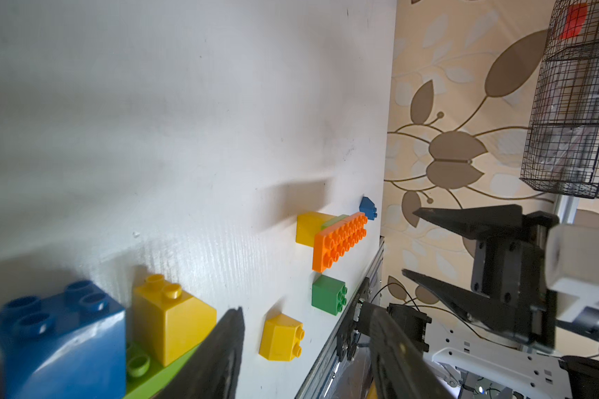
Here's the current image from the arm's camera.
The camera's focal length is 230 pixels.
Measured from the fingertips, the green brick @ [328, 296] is 241 mm away.
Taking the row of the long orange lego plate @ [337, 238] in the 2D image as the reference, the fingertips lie below it.
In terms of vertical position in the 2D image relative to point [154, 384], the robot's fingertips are further up.
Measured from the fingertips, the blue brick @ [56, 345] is 86 mm away.
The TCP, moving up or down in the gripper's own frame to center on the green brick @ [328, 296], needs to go 178 mm down.
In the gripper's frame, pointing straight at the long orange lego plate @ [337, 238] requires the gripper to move down.
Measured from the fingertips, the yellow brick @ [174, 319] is 69 mm away.
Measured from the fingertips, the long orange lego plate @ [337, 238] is 126 mm away.
